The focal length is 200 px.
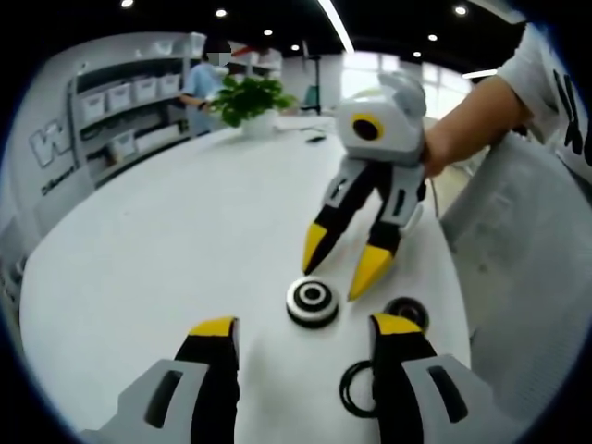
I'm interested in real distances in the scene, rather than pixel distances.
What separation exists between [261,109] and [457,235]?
0.770m

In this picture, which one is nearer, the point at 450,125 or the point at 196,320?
the point at 196,320

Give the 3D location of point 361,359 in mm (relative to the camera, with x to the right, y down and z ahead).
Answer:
(46, 100, 118)

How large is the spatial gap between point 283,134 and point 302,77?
4.006 meters

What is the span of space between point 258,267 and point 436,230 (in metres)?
0.248

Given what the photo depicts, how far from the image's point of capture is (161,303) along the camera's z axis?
0.153 meters

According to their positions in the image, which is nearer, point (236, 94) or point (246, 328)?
point (246, 328)

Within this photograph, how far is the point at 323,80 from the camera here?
12.126 ft

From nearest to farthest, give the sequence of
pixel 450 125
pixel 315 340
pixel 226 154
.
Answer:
pixel 315 340
pixel 450 125
pixel 226 154

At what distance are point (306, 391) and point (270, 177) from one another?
1.216 ft

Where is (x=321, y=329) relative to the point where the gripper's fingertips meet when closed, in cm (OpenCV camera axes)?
(1.4, 2.4, 2.6)

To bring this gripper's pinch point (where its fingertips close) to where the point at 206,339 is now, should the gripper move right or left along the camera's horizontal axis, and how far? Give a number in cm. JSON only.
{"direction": "left", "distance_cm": 5.0}

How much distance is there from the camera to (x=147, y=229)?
25.6 cm

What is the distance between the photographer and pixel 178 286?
0.569 ft

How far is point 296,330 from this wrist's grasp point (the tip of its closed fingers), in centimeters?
3.6

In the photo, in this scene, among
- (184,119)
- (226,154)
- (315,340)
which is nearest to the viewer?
(315,340)

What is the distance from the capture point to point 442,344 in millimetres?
112

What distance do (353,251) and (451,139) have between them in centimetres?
19.5

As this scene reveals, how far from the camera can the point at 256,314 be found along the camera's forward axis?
15.4 cm

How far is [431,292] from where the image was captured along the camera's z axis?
15.9 centimetres

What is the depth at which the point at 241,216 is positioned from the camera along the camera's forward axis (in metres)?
0.276

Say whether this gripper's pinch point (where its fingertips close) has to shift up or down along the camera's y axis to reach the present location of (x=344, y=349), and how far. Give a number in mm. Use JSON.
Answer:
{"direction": "down", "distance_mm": 35}

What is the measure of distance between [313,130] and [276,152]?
0.415 m

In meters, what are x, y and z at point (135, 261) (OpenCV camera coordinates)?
(-0.227, 0.048, 0.198)

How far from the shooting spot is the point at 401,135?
0.129 metres

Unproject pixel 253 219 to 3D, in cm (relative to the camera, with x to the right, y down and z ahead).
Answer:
(-6.4, -1.0, 27.0)

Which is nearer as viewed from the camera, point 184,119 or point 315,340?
point 315,340
